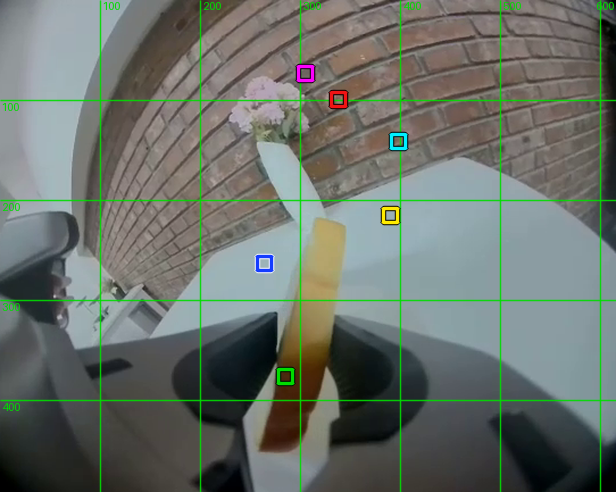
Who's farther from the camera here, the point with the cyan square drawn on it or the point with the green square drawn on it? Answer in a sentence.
When the point with the cyan square drawn on it and the point with the green square drawn on it are compared by camera distance, the farther is the point with the cyan square drawn on it.
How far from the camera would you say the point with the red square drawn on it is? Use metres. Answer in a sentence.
From the look of it, the point with the red square drawn on it is 0.265 metres from the camera.
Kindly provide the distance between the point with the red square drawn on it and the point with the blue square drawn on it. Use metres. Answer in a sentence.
The Euclidean distance from the point with the red square drawn on it to the point with the blue square drawn on it measures 0.369 metres.
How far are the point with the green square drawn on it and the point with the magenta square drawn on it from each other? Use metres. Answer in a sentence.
distance from the point with the green square drawn on it to the point with the magenta square drawn on it is roughly 0.435 metres
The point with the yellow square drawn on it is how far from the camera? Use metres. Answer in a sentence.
The point with the yellow square drawn on it is at a depth of 0.275 metres.
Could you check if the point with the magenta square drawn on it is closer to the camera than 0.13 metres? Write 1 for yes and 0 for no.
0
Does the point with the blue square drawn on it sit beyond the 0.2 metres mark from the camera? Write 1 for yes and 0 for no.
1
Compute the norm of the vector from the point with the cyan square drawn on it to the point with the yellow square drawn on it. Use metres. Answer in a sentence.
Taking depth into account, the point with the cyan square drawn on it and the point with the yellow square drawn on it are 0.169 metres apart.
